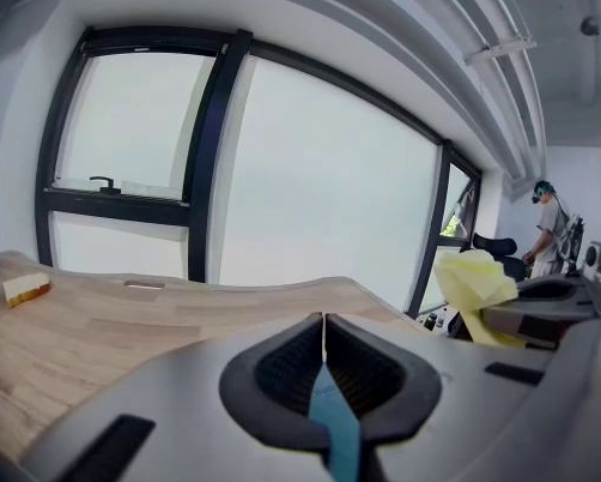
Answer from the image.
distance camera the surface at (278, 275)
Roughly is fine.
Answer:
Approximately 101cm.
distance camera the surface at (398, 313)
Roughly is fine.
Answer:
Approximately 46cm.
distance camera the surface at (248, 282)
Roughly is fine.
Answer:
Approximately 97cm.
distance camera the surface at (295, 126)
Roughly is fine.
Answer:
Approximately 83cm.
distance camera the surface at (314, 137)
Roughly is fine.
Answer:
Approximately 88cm.
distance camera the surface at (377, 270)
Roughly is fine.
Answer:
Approximately 126cm.
